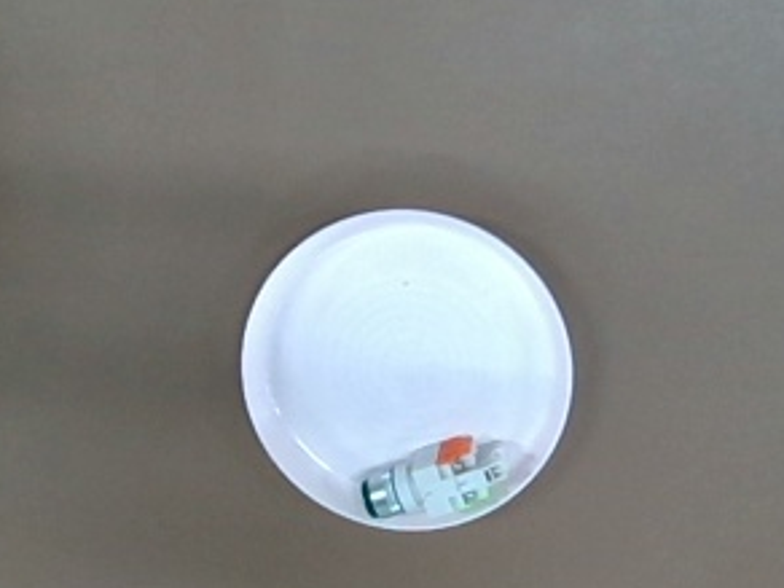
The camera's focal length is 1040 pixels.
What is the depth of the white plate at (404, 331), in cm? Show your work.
True size ≈ 18.3 cm
Opposite edges: (242, 370), (570, 370)
Size in pixels = 570 - 242 = 328 px
Depth = focal length * true size / size in pixels = 1040 * 18.3 / 328 = 58.0 cm
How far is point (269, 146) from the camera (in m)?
0.57
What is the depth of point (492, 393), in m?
0.58
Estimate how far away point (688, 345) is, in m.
0.57
